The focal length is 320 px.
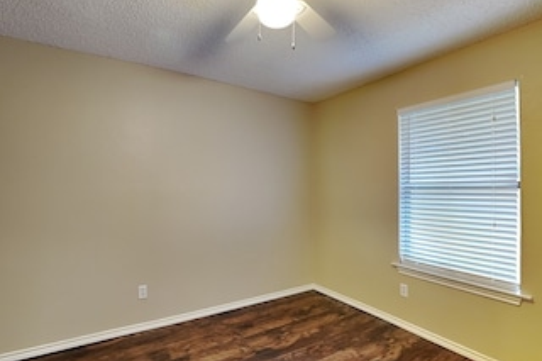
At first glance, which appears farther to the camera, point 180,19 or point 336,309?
point 336,309

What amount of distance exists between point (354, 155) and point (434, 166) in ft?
2.88

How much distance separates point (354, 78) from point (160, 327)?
297 cm

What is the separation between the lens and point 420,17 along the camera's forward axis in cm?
220

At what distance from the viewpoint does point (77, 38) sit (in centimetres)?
236

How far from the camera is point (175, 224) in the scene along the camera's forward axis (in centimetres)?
297

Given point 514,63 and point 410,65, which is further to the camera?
point 410,65

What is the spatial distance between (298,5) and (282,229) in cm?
259

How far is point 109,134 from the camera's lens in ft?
8.80

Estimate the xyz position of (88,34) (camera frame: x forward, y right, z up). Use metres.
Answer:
(2.32, -1.30, 1.01)

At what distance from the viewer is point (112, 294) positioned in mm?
2610

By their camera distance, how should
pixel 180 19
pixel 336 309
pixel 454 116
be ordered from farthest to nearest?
1. pixel 336 309
2. pixel 454 116
3. pixel 180 19

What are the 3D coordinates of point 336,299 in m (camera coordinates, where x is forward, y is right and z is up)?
(3.60, 0.72, -1.36)

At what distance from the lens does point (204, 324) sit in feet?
9.48

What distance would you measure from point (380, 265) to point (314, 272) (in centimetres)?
99

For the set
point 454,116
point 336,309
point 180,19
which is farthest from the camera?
point 336,309

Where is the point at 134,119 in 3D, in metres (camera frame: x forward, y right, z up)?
(2.81, -1.20, 0.51)

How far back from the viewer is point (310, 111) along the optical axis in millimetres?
4086

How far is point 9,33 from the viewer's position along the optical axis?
228 cm

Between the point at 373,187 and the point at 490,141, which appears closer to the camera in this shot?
the point at 490,141

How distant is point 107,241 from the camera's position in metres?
2.62

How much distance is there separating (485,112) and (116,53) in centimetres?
284

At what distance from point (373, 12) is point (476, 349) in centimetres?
246
